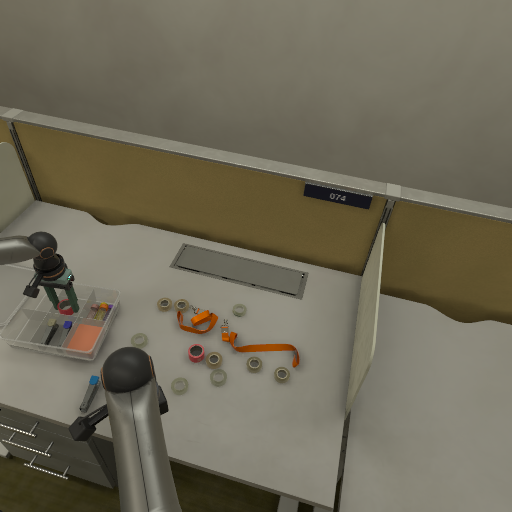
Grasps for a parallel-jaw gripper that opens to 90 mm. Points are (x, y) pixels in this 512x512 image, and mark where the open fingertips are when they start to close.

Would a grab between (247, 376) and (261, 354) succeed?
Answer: Yes

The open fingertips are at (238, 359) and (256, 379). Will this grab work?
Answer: No

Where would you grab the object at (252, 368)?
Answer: [[243, 355], [262, 374]]

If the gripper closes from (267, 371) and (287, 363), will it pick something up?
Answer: No

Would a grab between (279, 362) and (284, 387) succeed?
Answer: Yes

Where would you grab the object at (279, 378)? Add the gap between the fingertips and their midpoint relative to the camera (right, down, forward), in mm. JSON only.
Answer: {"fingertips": [[271, 372], [293, 377]], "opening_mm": 59, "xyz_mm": [70, 313, 1107]}

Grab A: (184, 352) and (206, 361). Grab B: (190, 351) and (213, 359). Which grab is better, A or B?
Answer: A

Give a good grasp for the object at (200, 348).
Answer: [[184, 356], [208, 353]]

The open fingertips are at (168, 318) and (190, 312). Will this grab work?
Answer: Yes

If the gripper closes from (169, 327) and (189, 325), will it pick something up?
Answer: No

